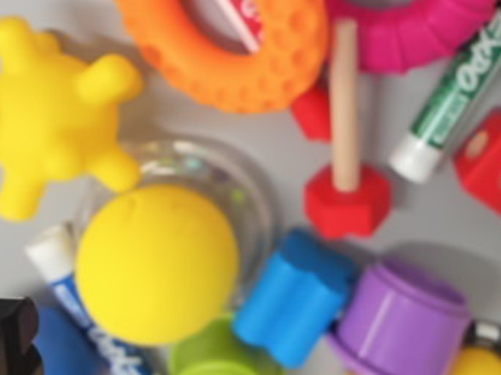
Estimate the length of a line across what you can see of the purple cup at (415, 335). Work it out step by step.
True span ~ 4.8 cm
Endpoints: (351, 302), (456, 356)
Span in the image = sqrt((456 - 351)**2 + (356 - 302)**2) = 118 px
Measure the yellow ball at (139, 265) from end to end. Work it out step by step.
True span ~ 6.0 cm
Endpoints: (77, 265), (237, 265)
Span in the image = 237 - 77 = 160 px
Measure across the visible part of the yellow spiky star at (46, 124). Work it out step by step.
True span ~ 6.5 cm
Endpoints: (9, 220), (72, 58)
Span in the image = sqrt((72 - 9)**2 + (220 - 58)**2) = 174 px
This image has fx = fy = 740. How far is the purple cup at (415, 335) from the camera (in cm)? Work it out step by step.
Distance from the camera = focal length * true span / span in the image = 740 * 4.8 / 118 = 30.1 cm
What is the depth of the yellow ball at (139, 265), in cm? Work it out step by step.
Distance from the camera = focal length * true span / span in the image = 740 * 6.0 / 160 = 27.8 cm
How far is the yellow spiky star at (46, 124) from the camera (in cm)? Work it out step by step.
Distance from the camera = focal length * true span / span in the image = 740 * 6.5 / 174 = 27.6 cm
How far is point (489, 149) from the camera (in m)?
0.293
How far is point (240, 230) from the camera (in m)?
0.325
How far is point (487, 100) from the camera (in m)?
0.316
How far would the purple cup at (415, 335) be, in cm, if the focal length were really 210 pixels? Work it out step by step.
Distance from the camera = focal length * true span / span in the image = 210 * 4.8 / 118 = 8.5 cm
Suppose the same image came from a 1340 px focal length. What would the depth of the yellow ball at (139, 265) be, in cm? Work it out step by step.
Distance from the camera = focal length * true span / span in the image = 1340 * 6.0 / 160 = 50.2 cm
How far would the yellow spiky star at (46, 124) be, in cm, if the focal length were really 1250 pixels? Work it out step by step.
Distance from the camera = focal length * true span / span in the image = 1250 * 6.5 / 174 = 46.7 cm
